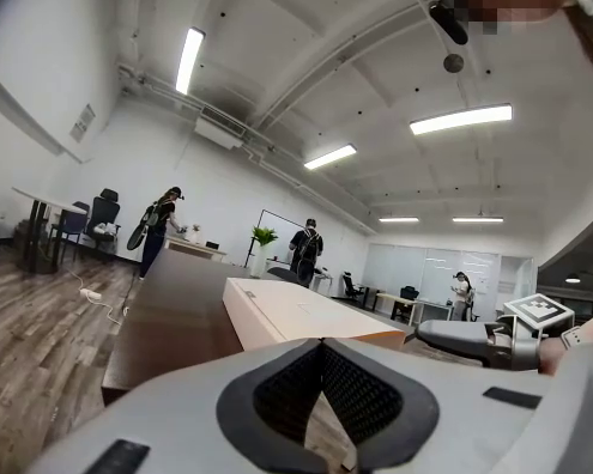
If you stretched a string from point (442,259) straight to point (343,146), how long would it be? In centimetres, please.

Around 465.3 centimetres, point to point.

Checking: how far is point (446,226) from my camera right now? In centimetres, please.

Close to 472.8 centimetres.

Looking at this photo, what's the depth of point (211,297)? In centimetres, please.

It's roughly 43.5 centimetres from the lens.

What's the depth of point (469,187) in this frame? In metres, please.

3.354 metres from the camera.

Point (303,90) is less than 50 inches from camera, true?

No.

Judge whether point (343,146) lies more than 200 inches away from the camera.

No.

